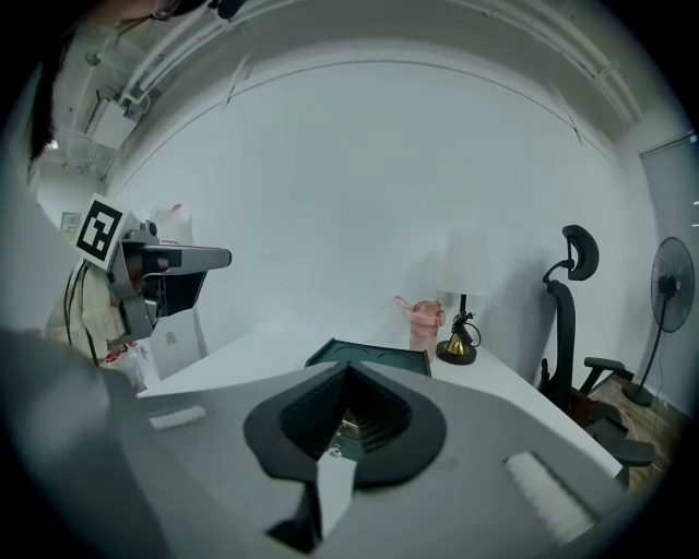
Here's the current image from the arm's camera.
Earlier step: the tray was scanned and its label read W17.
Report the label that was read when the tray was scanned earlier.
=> The tray's label read W17.
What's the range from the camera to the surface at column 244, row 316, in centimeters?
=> 66.2 centimeters.
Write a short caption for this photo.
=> Wrist-camera view of a white table by a wall
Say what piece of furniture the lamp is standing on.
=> The white table
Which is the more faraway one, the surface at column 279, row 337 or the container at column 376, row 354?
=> The farther one is the surface at column 279, row 337.
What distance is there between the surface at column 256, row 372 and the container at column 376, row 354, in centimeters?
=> Estimated: 32.5 centimeters.
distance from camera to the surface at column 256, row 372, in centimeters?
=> It's 37.7 centimeters away.
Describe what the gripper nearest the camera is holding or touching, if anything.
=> It appears to have a flat, pale, blade-like piece between its black fingers.
